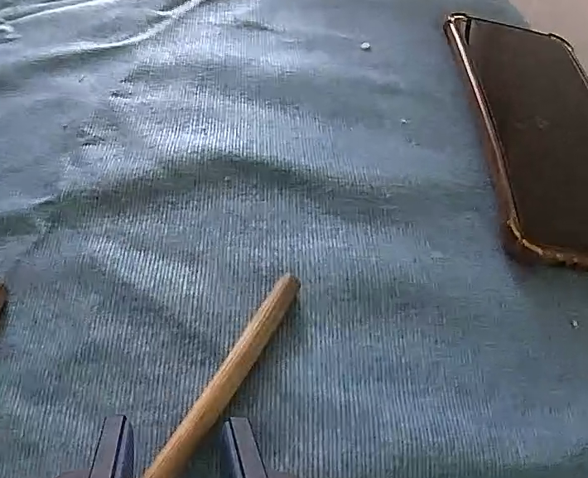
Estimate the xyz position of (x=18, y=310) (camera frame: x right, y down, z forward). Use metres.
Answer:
(-0.085, 0.021, 0.140)

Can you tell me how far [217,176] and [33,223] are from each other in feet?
0.220

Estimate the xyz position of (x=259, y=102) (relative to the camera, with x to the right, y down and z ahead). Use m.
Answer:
(-0.012, -0.057, 0.206)

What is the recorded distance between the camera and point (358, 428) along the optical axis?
12.8cm

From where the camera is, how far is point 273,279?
0.507ft

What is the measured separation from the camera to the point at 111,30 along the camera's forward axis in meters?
0.239

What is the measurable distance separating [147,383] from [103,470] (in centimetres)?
4.5

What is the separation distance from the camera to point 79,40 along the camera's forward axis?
23.4cm

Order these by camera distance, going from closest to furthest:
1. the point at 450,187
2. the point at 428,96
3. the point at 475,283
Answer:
the point at 475,283, the point at 450,187, the point at 428,96

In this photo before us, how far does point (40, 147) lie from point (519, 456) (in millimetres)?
202

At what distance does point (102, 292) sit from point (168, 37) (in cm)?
14.8

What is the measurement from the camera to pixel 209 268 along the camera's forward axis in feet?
0.509

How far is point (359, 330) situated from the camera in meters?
0.147

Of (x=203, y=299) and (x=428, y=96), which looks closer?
(x=203, y=299)

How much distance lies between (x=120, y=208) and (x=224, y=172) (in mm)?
39

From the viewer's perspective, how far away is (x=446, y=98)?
0.220 m

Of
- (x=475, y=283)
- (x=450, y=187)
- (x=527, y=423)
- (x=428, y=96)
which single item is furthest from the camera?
(x=428, y=96)

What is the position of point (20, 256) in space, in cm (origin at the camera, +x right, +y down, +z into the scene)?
(-9.0, 0.4, 15.2)

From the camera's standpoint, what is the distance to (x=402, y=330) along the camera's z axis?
14.8 centimetres

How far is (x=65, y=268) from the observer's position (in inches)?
5.92

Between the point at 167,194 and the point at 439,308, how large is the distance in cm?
9.8

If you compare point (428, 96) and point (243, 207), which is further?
point (428, 96)

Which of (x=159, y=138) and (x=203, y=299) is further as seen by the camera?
(x=159, y=138)
